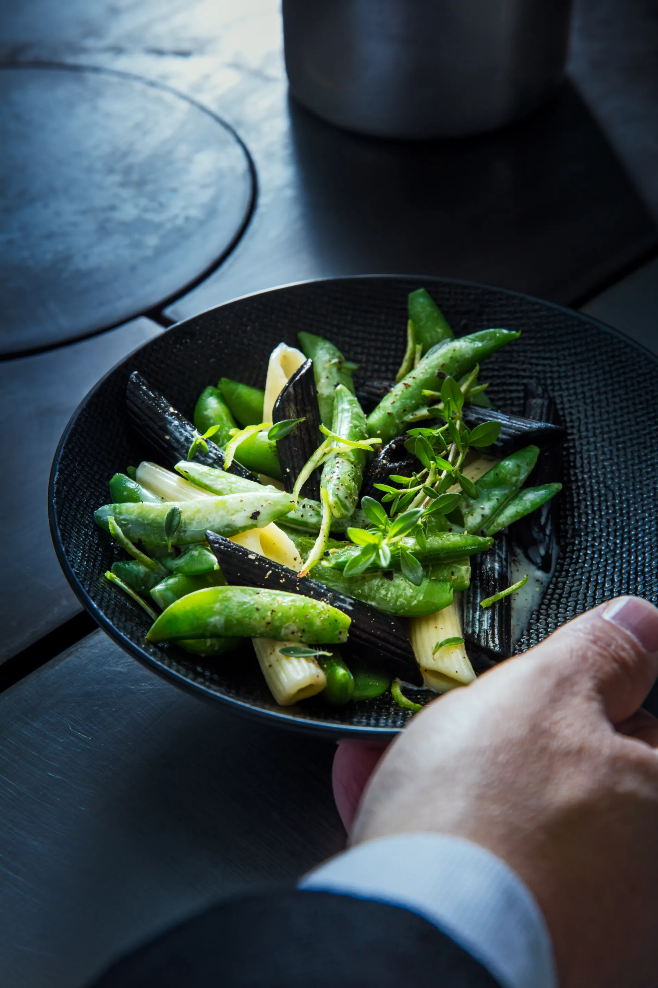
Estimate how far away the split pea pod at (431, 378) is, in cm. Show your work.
Edge pixels: (370, 436), (502, 328)
Real span ≈ 5.7 cm
Span in the image = √((502 − 370)² + (436 − 328)²) = 171 px
Focal length ≈ 1770 px
Distance from the camera = focal length × real span ÷ span in the image = 1770 × 5.7 ÷ 171 = 59.0 cm
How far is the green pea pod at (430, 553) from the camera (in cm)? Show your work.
Edge pixels: (327, 564), (492, 540)
Real span ≈ 5.1 cm
Span in the image = √((492 − 327)² + (564 − 540)²) = 167 px
Distance from the camera = focal length × real span ÷ span in the image = 1770 × 5.1 ÷ 167 = 54.1 cm
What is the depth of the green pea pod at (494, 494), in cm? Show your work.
Edge pixels: (537, 447), (464, 526)
Real span ≈ 3.5 cm
Span in the image = √((537 − 464)² + (526 − 447)²) = 108 px
Distance from the camera = focal length × real span ÷ span in the image = 1770 × 3.5 ÷ 108 = 57.4 cm
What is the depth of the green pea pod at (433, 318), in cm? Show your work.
Edge pixels: (410, 292), (437, 343)
Real span ≈ 2.0 cm
Span in the image = √((437 − 410)² + (343 − 292)²) = 58 px
Distance from the camera = focal length × real span ÷ span in the image = 1770 × 2.0 ÷ 58 = 61.0 cm
